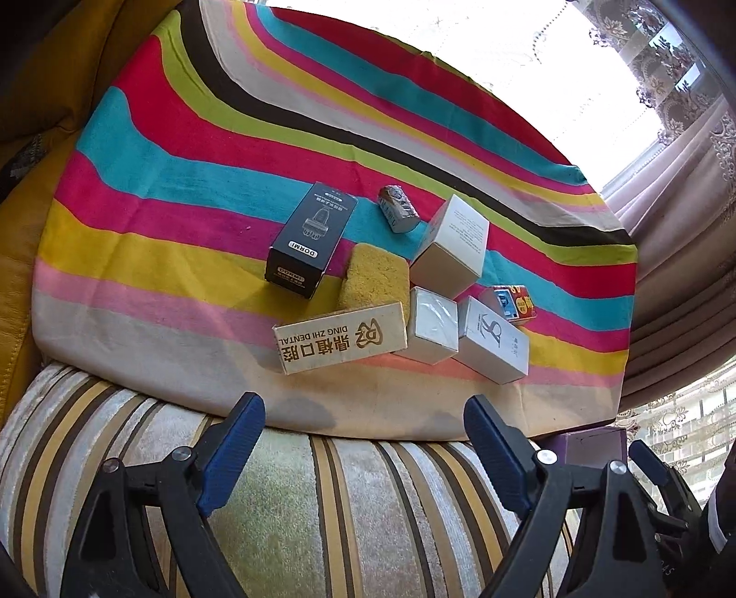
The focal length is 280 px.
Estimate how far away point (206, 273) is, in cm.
18.1
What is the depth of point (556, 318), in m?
0.348
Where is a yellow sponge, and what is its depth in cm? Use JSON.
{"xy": [375, 276], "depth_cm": 19.9}
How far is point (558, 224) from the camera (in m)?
0.458
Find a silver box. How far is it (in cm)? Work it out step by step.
Position in the image: (433, 329)
Edge pixels: (423, 362), (440, 296)
Apparent size = √((440 - 423)² + (362 - 296)²) = 68 px
Actual size ≈ 5.1 cm
Distance = focal length × actual size / apparent size = 280 × 5.1 / 68 = 21.0 cm
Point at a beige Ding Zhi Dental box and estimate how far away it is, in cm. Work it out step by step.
Position in the image: (341, 338)
Edge pixels: (279, 350), (405, 323)
Apparent size = √((405 - 279)² + (350 - 323)²) = 129 px
Actual size ≈ 7.8 cm
Distance = focal length × actual size / apparent size = 280 × 7.8 / 129 = 16.9 cm
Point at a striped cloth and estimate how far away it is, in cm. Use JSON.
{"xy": [184, 193], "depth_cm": 19.7}
